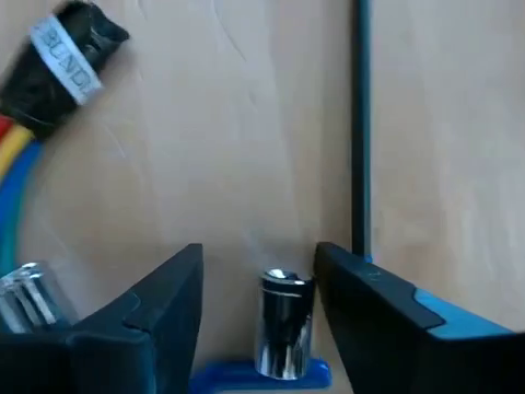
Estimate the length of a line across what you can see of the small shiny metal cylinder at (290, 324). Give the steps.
Actual size ~ 1.5 cm
Endpoints: (258, 323), (311, 326)
Apparent size = sqrt((311 - 258)**2 + (326 - 323)**2) = 53 px
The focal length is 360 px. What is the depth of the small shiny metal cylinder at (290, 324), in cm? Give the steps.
Depth = focal length * actual size / apparent size = 360 * 1.5 / 53 = 10.2 cm
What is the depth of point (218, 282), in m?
0.110
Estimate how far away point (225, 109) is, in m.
0.110
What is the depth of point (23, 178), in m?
0.106
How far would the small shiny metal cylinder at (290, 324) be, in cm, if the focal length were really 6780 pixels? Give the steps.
Depth = focal length * actual size / apparent size = 6780 * 1.5 / 53 = 191.9 cm
